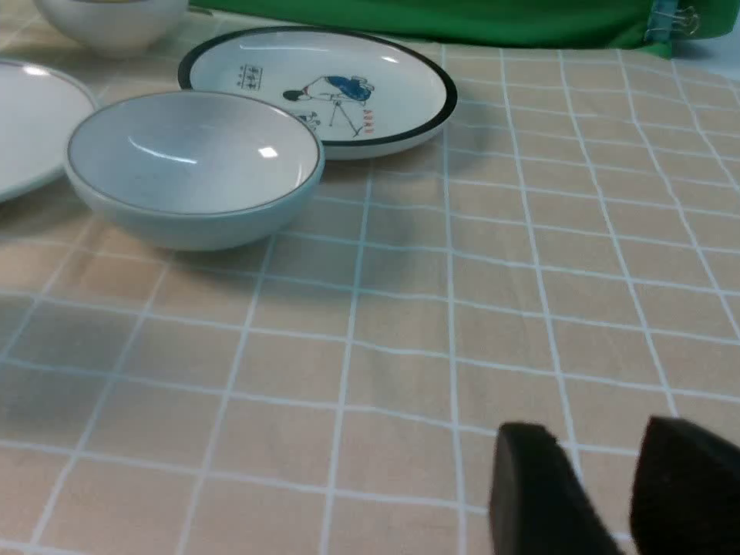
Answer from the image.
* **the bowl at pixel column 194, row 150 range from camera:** 41cm
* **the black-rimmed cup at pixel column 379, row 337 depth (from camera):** No black-rimmed cup in this image
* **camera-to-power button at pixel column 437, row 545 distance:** Not found
